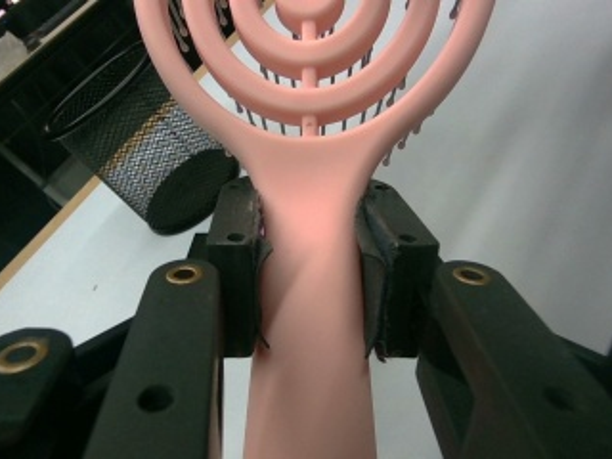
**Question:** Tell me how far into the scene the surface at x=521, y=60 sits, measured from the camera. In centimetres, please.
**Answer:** 23.6 cm

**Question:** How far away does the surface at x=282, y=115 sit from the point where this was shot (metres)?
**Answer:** 0.104 m

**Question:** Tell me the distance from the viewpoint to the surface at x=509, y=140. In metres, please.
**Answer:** 0.202 m

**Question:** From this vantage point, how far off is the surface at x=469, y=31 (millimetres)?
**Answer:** 101 mm

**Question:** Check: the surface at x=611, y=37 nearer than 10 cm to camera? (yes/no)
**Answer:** no

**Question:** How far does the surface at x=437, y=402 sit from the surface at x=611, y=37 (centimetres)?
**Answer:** 22.8 cm

